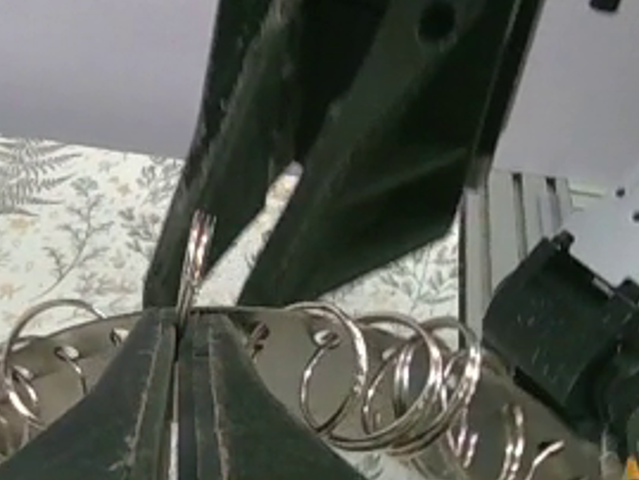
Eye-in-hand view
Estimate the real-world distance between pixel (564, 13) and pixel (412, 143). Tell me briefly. Pixel (564, 13) and pixel (412, 143) are 61.1 cm apart.
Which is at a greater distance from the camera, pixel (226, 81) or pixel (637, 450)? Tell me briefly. Checking pixel (226, 81) against pixel (637, 450), the farther from the camera turns out to be pixel (637, 450).
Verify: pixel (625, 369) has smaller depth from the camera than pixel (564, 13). Yes
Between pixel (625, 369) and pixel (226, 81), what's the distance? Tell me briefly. The estimated distance from pixel (226, 81) to pixel (625, 369) is 37.5 cm.
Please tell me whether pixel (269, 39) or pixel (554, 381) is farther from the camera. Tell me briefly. When pixel (269, 39) and pixel (554, 381) are compared by camera distance, the farther is pixel (554, 381).
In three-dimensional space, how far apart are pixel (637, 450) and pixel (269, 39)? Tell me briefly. The segment joining pixel (637, 450) and pixel (269, 39) has a length of 51.9 cm.
